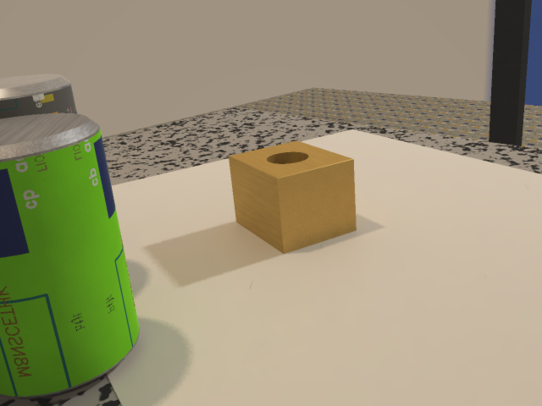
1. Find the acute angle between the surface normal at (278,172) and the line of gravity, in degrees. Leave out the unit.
0
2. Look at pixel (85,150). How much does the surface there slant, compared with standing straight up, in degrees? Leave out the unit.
0
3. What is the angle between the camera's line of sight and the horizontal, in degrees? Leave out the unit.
20
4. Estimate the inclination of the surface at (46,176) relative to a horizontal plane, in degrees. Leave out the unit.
90
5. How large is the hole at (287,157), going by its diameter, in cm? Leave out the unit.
3
